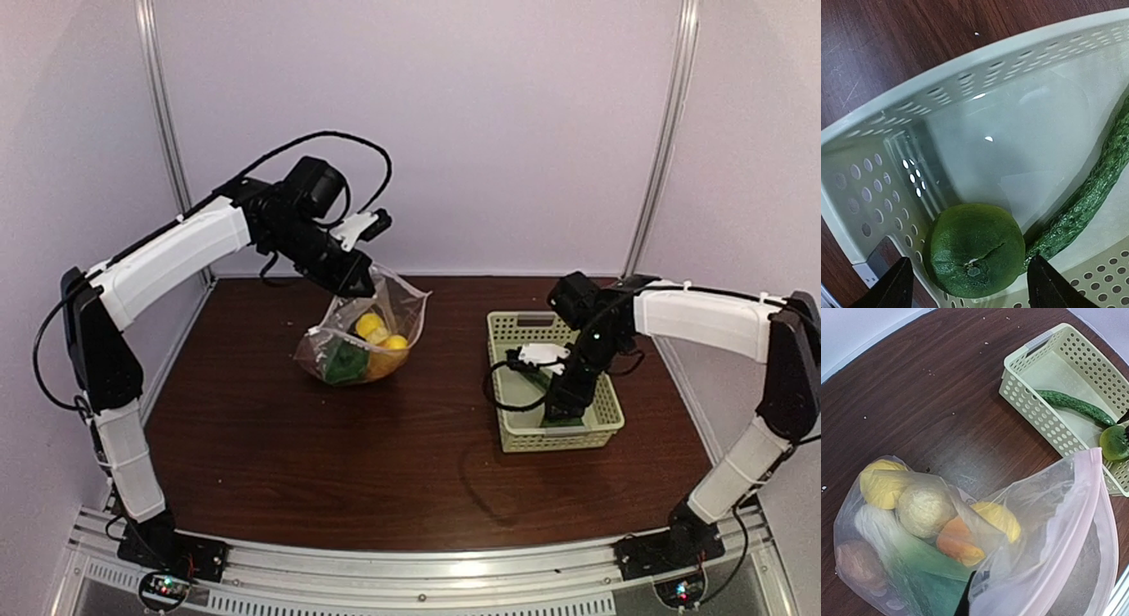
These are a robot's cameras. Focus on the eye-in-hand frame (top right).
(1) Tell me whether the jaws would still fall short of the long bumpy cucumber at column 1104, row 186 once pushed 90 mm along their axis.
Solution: no
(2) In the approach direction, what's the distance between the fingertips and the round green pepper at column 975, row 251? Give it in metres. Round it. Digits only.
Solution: 0.03
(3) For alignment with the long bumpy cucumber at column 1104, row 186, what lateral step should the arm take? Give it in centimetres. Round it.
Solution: right: 10
